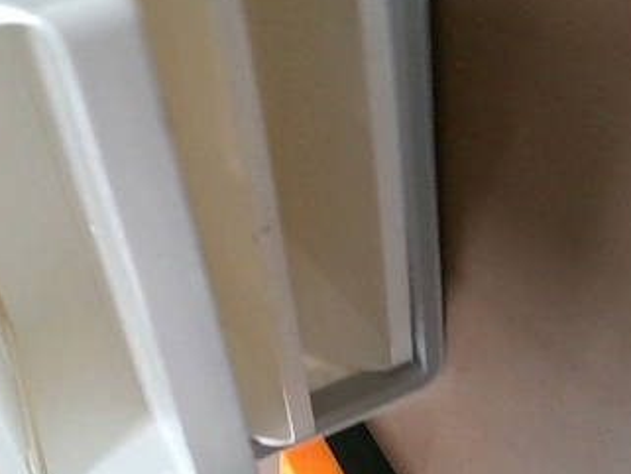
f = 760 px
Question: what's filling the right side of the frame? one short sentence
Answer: It's a plain brown surface, slightly out of focus.

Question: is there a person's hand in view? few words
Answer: No, no hand visible.

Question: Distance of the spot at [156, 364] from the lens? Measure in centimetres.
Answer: 13.3

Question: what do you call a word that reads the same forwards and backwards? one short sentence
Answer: It's called a palindrome.

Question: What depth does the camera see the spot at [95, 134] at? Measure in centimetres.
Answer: 11.0

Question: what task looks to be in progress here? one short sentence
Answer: The camera is up close to some pale, open containers, but the exact task isn't clear.

